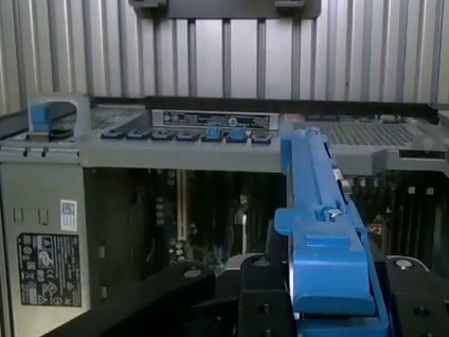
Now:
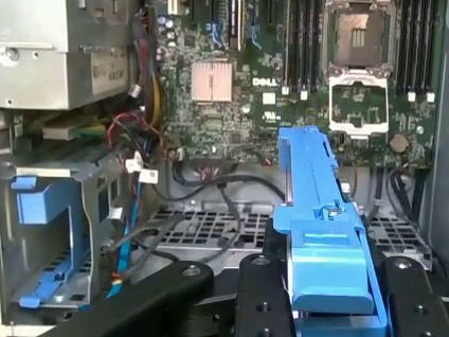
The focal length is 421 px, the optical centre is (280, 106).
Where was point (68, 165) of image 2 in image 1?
out of view
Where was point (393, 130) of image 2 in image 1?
hidden
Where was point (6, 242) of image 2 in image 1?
out of view
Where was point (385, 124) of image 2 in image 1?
out of view
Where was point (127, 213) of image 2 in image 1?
out of view
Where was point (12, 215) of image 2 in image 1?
out of view
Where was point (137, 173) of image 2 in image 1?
out of view
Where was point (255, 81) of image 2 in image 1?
hidden
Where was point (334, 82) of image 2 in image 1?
hidden
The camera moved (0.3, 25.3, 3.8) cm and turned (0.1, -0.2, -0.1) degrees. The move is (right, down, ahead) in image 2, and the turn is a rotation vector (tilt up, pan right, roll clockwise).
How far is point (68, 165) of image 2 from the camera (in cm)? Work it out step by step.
Same point in image 1: out of view, so can't triangulate
Estimated depth ≈ 35.8 cm
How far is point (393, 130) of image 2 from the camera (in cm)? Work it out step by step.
Same point in image 1: hidden, so can't triangulate
Estimated depth ≈ 47.9 cm
